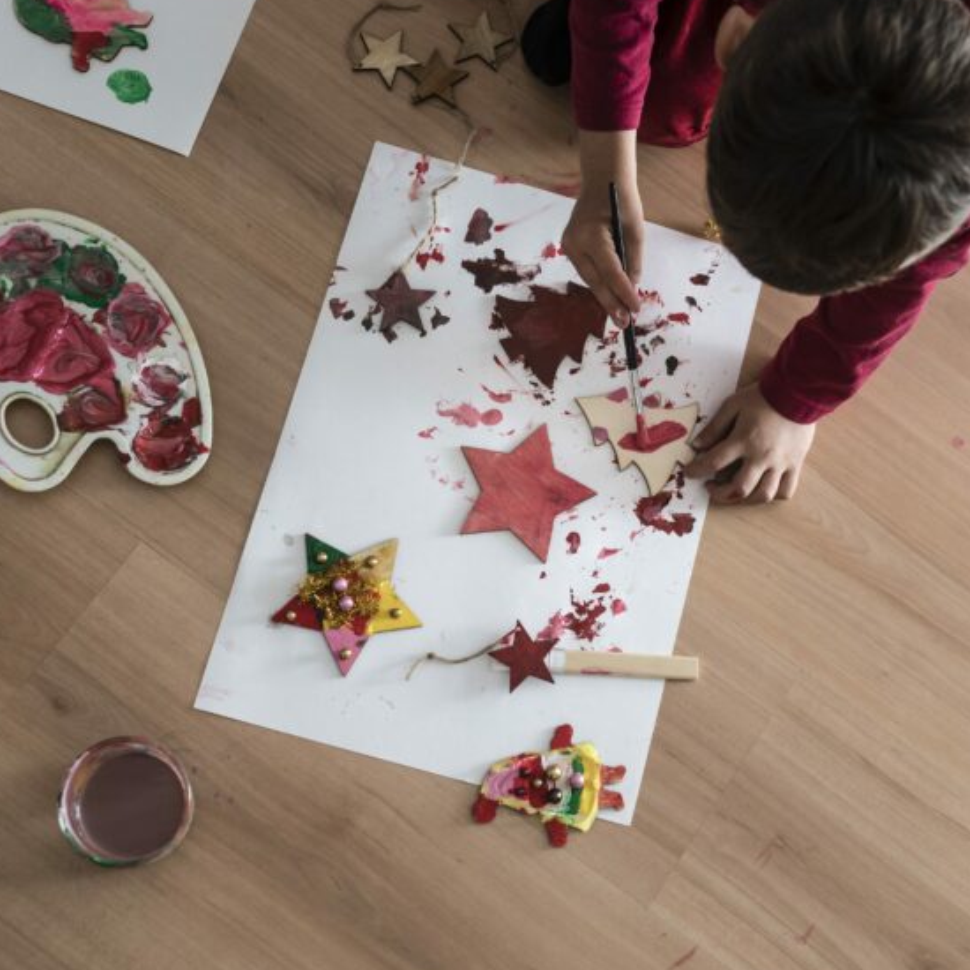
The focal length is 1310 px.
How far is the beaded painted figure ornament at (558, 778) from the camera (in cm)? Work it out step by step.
Opposite edges: (476, 823), (596, 751)
Real size ~ 9.3 cm
Size in pixels = sqrt((596 - 476)**2 + (823 - 751)**2) = 140 px
Distance = focal length * real size / size in pixels = 1310 * 9.3 / 140 = 87.0 cm
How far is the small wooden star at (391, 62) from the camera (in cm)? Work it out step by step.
Opposite edges: (357, 62), (419, 62)
Real size ~ 4.5 cm
Size in pixels = 419 - 357 = 62 px
Distance = focal length * real size / size in pixels = 1310 * 4.5 / 62 = 95.1 cm
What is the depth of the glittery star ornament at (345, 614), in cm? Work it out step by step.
Opposite edges: (271, 620), (420, 620)
Real size ~ 10.0 cm
Size in pixels = 420 - 271 = 149 px
Distance = focal length * real size / size in pixels = 1310 * 10.0 / 149 = 87.9 cm
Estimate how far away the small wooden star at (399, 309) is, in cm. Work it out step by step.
Opposite edges: (366, 292), (435, 292)
Real size ~ 4.9 cm
Size in pixels = 435 - 366 = 69 px
Distance = focal length * real size / size in pixels = 1310 * 4.9 / 69 = 93.0 cm
